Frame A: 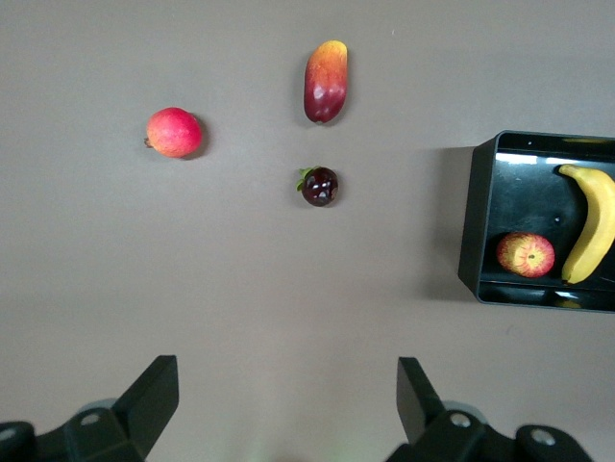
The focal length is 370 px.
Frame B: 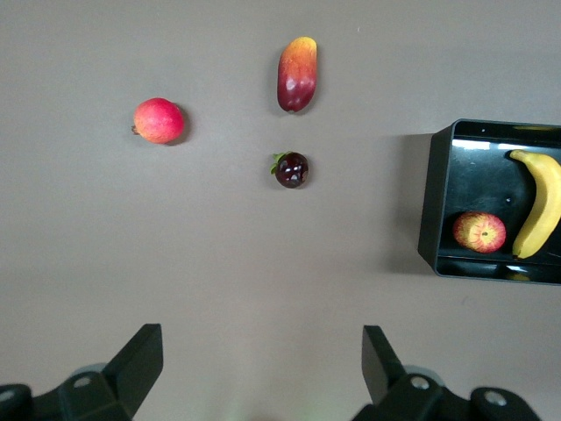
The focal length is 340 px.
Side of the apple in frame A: right.
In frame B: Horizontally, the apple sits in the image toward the right.
